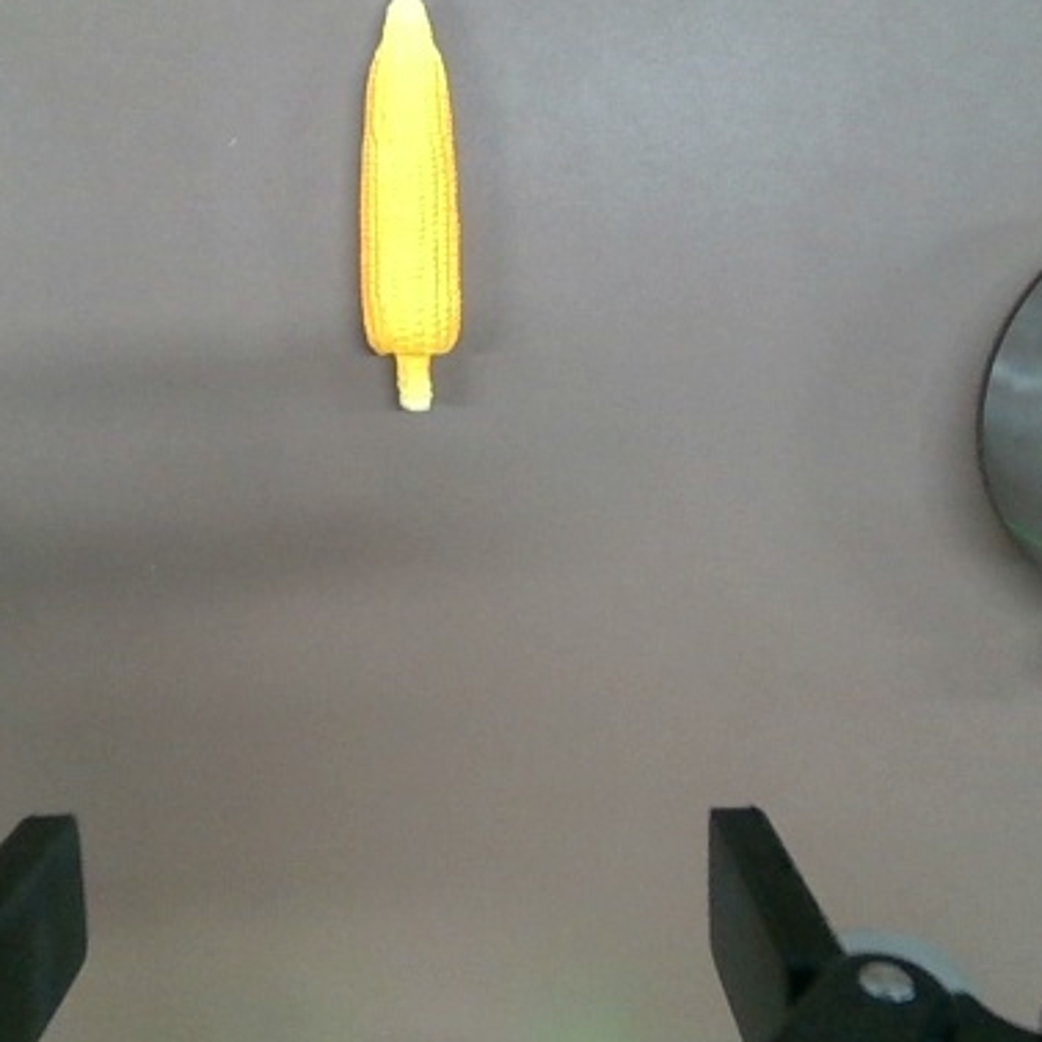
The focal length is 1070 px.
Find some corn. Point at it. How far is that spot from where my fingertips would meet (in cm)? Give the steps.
Where the fingertips would meet: at (399, 825), depth ~ 16.4 cm
Corn: at (412, 288), depth ~ 53.5 cm
Ahead = object depth - fingertip depth = 53.5 - 16.4 = 37.1 cm
Right of the fingertips ~ -1.8 cm
Down from the fingertips ~ -13.4 cm
Straight-line distance = sqrt(ahead**2 + right**2 + down**2) = sqrt(37.1**2 + (-1.8)**2 + (-13.4)**2) = 39.5 cm
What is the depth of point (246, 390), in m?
0.585
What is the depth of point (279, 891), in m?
0.654
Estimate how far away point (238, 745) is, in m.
0.632
